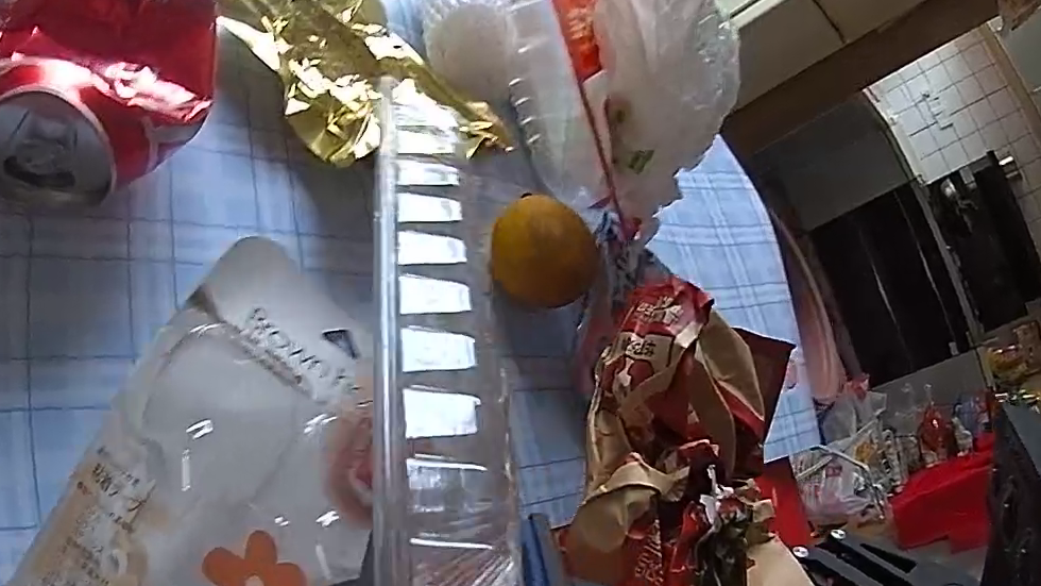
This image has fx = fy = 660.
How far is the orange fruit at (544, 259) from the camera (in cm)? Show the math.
Real size ≈ 5.0 cm
Endpoints: (544, 195), (544, 307)
Size in pixels = 307 − 195 = 112 px
Depth = focal length × real size / size in pixels = 660 × 5.0 / 112 = 29.5 cm
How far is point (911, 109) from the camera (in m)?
2.90
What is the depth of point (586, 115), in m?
0.29
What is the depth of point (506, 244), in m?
0.28
